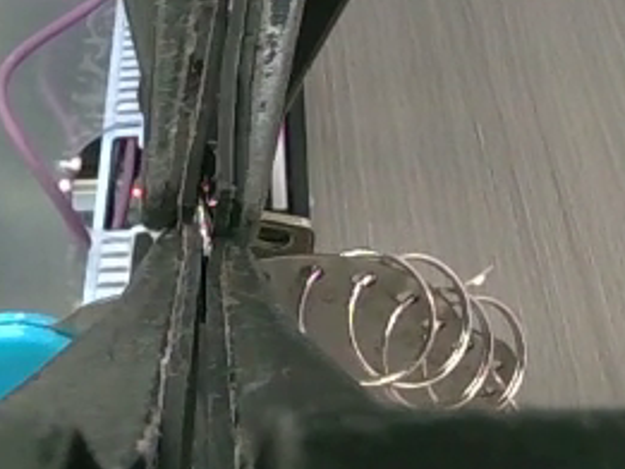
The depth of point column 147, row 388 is 8.7 cm.
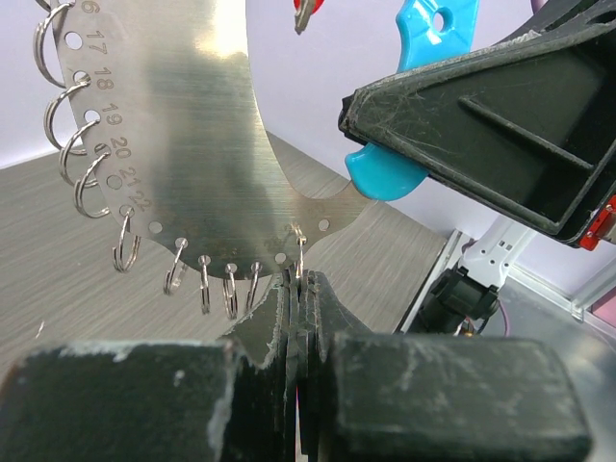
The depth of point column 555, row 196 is 12.5 cm.
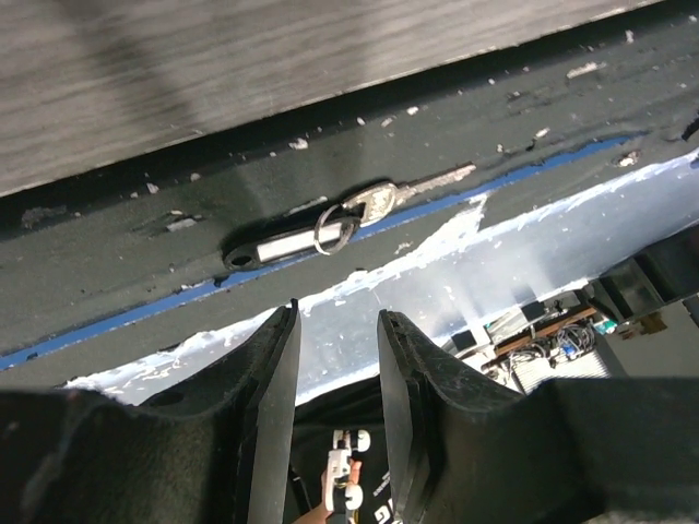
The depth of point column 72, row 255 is 11.1 cm.
